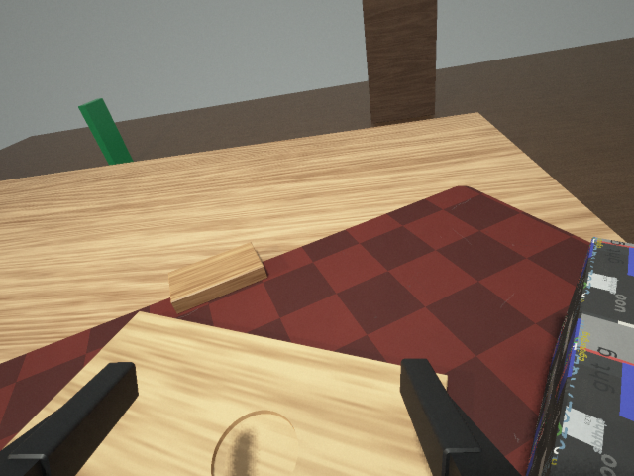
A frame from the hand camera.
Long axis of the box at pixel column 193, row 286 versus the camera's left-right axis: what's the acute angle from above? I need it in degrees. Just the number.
24
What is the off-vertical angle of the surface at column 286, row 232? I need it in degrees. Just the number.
90
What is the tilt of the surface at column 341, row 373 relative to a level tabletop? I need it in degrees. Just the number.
0
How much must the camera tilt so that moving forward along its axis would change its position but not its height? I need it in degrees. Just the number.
34
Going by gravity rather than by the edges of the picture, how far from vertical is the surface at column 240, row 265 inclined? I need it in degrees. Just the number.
90
